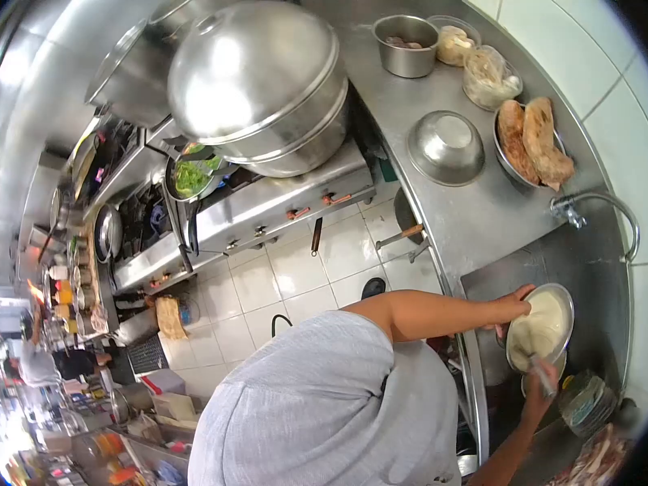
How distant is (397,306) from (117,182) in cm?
122.8

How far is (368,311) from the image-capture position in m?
0.310

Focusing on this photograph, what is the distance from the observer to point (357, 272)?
4.394ft

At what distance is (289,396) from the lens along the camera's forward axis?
12.8 cm

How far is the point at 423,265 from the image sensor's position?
1.185 meters

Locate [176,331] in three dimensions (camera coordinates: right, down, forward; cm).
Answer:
(-90.4, 54.2, 126.8)

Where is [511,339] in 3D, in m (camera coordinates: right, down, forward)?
(0.363, 0.182, 0.350)

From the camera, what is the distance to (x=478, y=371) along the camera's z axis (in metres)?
0.380

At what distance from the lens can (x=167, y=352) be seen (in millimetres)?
1590

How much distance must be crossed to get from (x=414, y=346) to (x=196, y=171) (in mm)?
800

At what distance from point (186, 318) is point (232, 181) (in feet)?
4.292

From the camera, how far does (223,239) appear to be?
934 mm

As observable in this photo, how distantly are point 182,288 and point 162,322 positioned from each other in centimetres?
30.5

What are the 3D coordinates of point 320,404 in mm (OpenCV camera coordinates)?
(-1, 100, 132)

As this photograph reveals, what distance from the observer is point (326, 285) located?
1399mm

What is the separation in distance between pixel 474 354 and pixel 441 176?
35.4 cm

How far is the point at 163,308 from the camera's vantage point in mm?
1369

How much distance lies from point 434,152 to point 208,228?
0.740m
